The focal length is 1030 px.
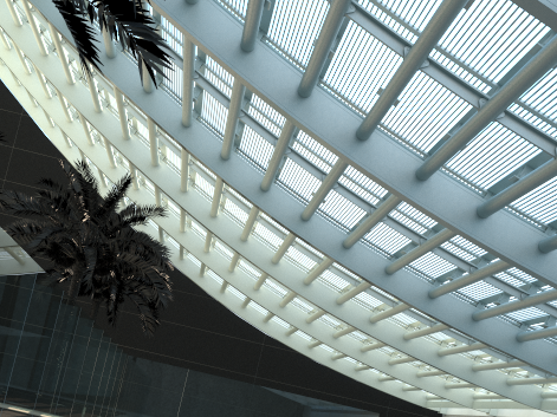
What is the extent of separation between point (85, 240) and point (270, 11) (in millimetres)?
14398

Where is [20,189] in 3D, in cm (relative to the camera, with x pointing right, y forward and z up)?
(-942, 3816, 64)

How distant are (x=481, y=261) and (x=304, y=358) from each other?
2175 cm

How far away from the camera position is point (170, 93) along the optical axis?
791 inches

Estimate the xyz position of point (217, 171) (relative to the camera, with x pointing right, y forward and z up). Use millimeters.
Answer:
(-1164, 19782, 671)

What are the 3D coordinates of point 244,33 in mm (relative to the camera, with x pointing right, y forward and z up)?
(-431, 13378, 2183)

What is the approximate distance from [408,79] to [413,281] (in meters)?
8.98

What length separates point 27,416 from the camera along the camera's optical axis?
14.6 m

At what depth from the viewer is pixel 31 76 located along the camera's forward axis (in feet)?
106

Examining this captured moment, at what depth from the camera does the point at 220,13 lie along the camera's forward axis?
45.8 feet

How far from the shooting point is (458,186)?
13.9 m

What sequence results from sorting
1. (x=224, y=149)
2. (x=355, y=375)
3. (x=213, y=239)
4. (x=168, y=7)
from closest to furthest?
1. (x=168, y=7)
2. (x=224, y=149)
3. (x=213, y=239)
4. (x=355, y=375)

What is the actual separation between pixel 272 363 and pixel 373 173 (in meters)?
24.9

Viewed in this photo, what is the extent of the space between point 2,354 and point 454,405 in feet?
79.8

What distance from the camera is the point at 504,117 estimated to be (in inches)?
433

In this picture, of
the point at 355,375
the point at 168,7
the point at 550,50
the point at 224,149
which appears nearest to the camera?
the point at 550,50

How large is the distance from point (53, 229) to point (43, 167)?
44.9 feet

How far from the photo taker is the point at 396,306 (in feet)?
74.0

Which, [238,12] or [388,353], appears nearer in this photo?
[238,12]

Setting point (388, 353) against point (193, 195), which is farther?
point (388, 353)

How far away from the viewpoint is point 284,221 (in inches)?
777

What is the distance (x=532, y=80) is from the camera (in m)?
9.63

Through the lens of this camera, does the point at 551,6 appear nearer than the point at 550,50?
Yes
